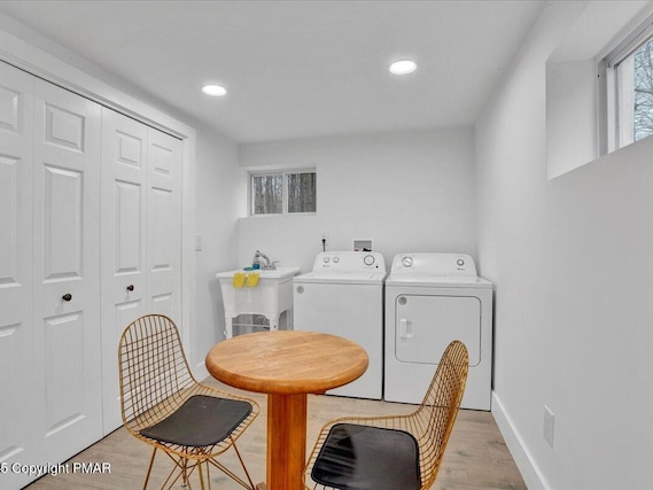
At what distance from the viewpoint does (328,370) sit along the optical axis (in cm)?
115

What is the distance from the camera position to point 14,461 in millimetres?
1586

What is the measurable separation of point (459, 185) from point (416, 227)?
529 millimetres

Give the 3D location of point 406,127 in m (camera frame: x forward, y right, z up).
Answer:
(3.06, 0.71, 1.04)

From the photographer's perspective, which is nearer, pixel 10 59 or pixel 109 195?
pixel 10 59

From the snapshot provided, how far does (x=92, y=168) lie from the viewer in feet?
6.40

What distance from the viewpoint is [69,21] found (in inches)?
63.2

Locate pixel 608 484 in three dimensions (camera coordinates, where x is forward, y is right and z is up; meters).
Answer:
(1.00, 0.82, -0.70)

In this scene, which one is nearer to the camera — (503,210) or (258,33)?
(258,33)

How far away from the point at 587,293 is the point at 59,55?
257 centimetres

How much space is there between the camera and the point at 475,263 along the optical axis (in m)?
2.96

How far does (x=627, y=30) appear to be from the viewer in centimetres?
118

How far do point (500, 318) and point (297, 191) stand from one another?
2.23 meters

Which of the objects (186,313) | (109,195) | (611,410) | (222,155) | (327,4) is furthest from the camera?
(222,155)

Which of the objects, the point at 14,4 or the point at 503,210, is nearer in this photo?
the point at 14,4

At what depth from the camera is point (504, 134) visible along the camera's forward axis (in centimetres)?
206

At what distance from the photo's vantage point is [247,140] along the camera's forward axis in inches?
136

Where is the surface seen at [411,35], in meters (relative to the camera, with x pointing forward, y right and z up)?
(1.69, 0.42, 1.03)

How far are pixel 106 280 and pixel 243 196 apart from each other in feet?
5.94

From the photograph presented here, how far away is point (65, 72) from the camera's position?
1765mm

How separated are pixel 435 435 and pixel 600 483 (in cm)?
50

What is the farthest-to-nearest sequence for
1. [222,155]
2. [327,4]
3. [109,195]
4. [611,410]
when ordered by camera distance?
1. [222,155]
2. [109,195]
3. [327,4]
4. [611,410]

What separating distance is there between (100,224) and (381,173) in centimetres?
224
